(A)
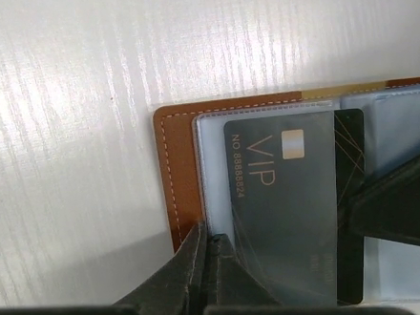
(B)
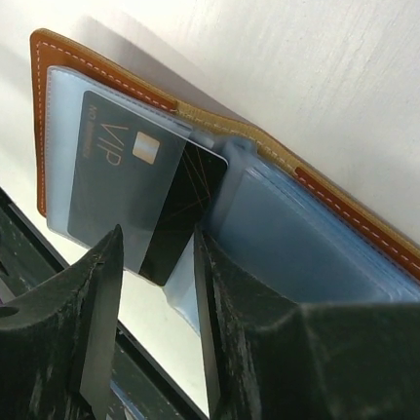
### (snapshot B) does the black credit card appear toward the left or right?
left

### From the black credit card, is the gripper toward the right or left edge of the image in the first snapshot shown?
left

